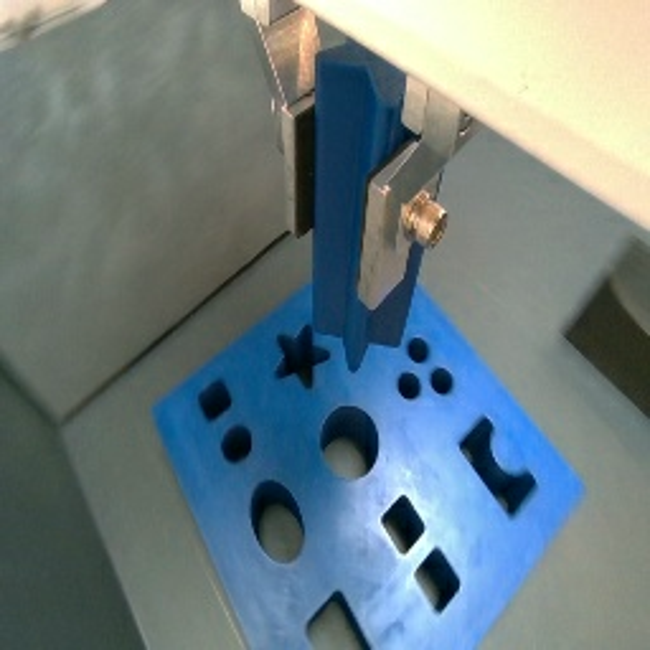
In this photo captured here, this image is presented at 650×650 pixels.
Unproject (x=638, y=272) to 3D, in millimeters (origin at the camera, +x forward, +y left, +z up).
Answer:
(395, -322, 41)

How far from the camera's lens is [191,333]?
0.388 metres

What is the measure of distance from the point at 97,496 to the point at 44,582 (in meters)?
0.085

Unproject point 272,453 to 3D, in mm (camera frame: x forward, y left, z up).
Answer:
(288, 32, -68)

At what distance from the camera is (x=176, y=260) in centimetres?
37.9

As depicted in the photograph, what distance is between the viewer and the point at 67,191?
12.92 inches

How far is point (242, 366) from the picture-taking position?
0.317 meters

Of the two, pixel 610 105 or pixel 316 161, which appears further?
pixel 316 161

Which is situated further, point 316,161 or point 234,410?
point 234,410

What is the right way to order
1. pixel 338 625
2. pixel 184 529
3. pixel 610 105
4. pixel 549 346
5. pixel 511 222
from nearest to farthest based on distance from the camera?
pixel 610 105, pixel 338 625, pixel 184 529, pixel 549 346, pixel 511 222

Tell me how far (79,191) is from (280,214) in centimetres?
18.7

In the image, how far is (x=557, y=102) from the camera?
0.207 ft

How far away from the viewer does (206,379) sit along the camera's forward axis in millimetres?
312

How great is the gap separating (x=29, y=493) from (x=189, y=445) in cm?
10.8

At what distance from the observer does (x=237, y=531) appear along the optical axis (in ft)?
0.871

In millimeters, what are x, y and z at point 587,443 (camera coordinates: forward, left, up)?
(344, -236, -76)

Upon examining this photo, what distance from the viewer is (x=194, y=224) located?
0.383 meters

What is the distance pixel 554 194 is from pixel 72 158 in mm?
509

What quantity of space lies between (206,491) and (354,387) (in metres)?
0.122

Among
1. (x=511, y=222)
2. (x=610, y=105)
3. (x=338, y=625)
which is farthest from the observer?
(x=511, y=222)

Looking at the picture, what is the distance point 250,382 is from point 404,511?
0.137 m

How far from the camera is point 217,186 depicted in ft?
1.283
